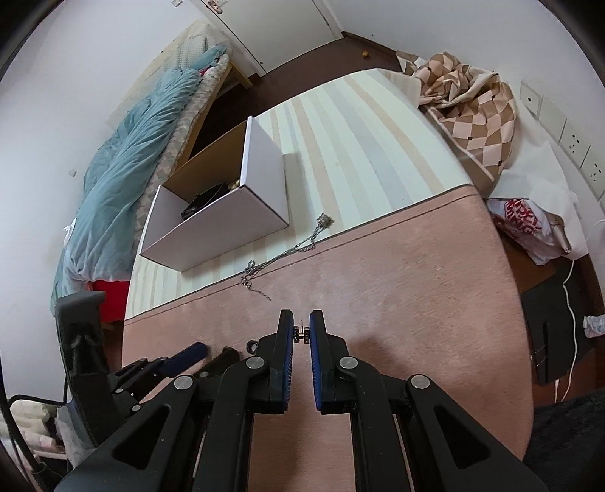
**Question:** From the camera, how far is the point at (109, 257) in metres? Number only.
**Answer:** 0.411

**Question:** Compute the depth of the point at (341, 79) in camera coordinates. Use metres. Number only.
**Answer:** 0.305

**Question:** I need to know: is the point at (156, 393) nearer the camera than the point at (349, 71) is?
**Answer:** yes

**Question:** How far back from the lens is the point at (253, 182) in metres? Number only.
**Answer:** 0.184

